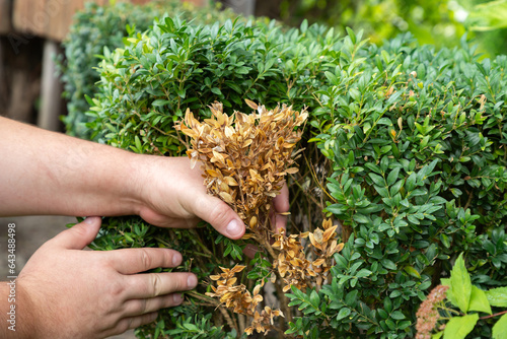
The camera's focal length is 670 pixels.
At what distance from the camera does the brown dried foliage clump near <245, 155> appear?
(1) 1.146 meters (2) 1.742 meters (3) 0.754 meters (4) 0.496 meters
(3)
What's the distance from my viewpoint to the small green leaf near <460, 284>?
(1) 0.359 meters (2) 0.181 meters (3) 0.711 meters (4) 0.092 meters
(3)
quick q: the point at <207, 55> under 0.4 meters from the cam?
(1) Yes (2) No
(2)
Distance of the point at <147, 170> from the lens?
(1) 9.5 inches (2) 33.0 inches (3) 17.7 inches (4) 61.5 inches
(2)
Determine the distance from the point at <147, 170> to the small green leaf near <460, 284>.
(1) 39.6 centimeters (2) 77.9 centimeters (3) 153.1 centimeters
(1)
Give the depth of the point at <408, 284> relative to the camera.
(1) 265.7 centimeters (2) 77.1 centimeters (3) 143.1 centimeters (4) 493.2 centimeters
(2)
